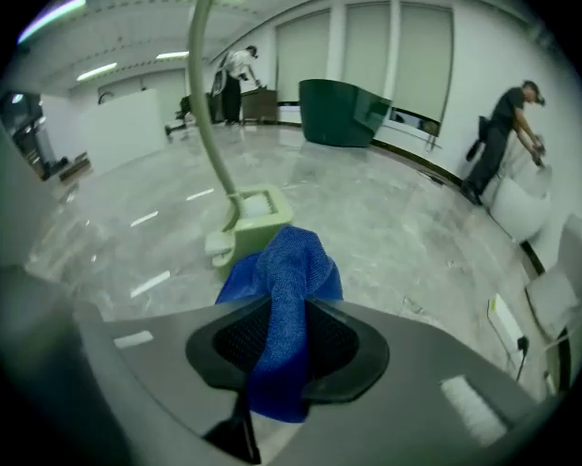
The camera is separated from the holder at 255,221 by 148 mm.
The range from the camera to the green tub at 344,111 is 850 mm.
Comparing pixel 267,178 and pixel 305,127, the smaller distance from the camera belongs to pixel 267,178.
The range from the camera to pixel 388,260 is 254 mm.
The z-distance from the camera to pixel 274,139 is 1100 mm.
